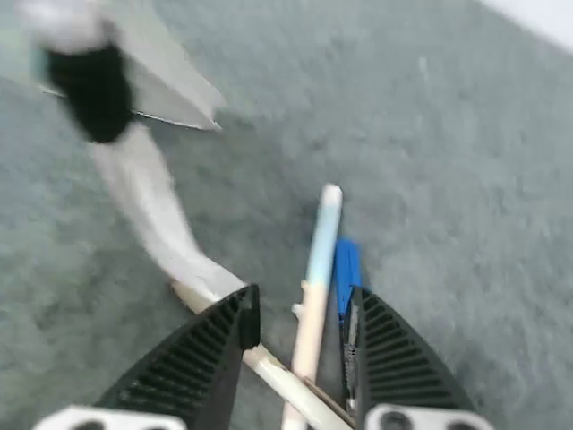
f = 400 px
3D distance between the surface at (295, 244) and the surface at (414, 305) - 7.1 centimeters
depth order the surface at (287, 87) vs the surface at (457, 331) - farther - the surface at (287, 87)
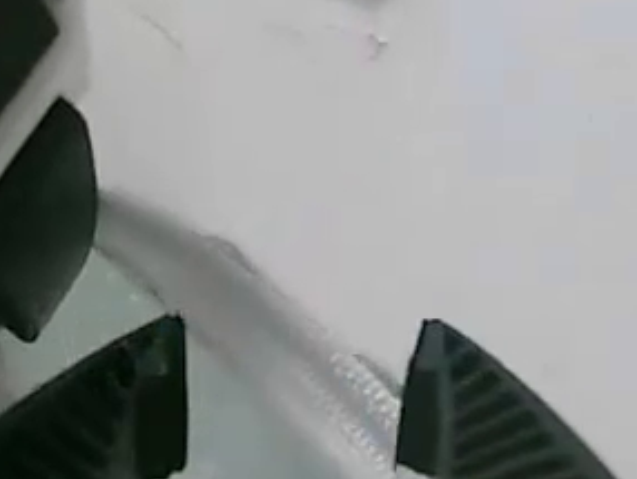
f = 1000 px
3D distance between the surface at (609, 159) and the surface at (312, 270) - 21.7 centimeters
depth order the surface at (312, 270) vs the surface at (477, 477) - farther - the surface at (312, 270)
